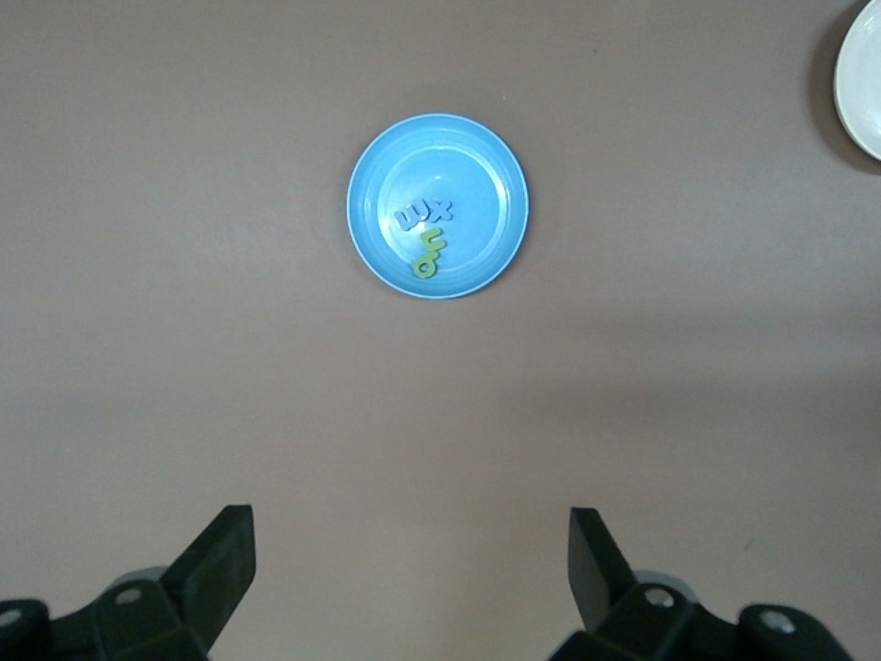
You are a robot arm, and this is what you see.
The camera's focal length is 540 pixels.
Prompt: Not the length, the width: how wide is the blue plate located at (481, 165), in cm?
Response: about 20.1 cm

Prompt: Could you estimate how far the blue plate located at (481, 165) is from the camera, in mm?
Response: about 588 mm

